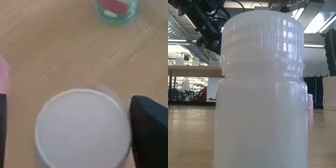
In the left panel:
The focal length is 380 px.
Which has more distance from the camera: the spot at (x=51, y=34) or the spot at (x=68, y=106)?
I think the spot at (x=51, y=34).
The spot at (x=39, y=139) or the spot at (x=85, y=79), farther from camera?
Probably the spot at (x=85, y=79).
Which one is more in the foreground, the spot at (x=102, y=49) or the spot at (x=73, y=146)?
Going with the spot at (x=73, y=146).
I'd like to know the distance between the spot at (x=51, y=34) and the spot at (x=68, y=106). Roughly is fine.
10 centimetres
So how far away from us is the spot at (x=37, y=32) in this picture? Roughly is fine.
20 centimetres.
